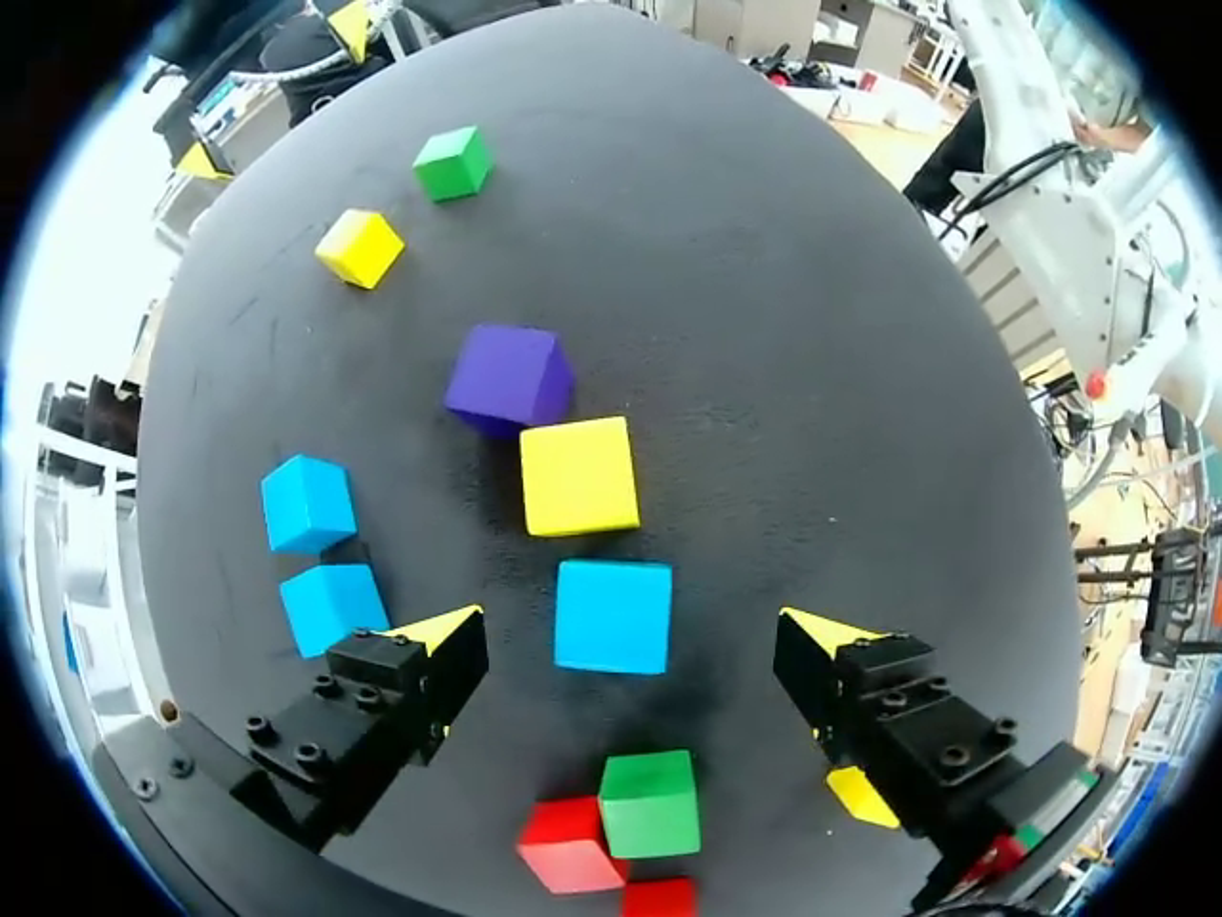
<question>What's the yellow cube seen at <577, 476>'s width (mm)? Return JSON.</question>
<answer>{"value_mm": 31}</answer>
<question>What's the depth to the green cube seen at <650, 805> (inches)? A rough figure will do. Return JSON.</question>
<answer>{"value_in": 4}</answer>
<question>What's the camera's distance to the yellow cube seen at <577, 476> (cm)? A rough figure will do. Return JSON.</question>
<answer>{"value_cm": 11}</answer>
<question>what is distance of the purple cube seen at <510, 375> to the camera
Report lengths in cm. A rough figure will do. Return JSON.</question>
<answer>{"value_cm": 11}</answer>
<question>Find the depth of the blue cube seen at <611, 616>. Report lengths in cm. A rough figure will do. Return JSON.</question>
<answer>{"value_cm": 10}</answer>
